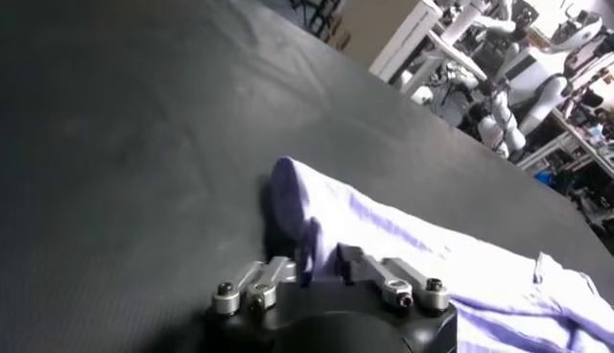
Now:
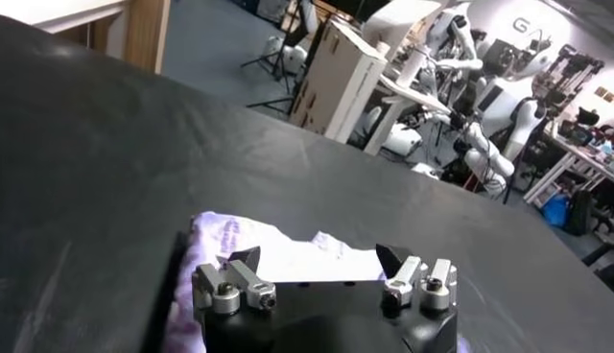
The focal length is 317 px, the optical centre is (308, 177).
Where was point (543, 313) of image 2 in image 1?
out of view
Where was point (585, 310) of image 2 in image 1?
out of view
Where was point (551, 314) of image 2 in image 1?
out of view
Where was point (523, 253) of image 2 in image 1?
out of view
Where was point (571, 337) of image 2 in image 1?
out of view
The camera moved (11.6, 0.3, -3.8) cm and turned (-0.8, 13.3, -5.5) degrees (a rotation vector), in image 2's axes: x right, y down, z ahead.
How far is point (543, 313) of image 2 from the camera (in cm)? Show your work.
Same point in image 1: out of view, so can't triangulate
Depth ≈ 49.1 cm
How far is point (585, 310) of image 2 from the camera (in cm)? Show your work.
Same point in image 1: out of view, so can't triangulate
Depth ≈ 55.5 cm
